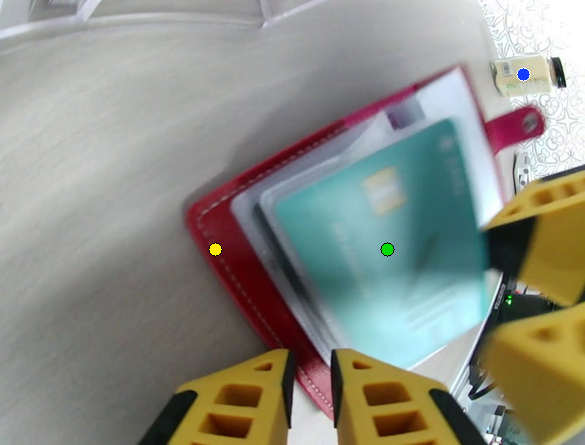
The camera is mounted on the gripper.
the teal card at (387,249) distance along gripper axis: 1 cm
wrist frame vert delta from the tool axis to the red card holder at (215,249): up 4 cm
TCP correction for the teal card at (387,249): right 2 cm, up 4 cm
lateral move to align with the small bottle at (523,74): right 28 cm
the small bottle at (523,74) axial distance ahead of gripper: 26 cm
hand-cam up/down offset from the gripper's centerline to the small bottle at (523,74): up 12 cm
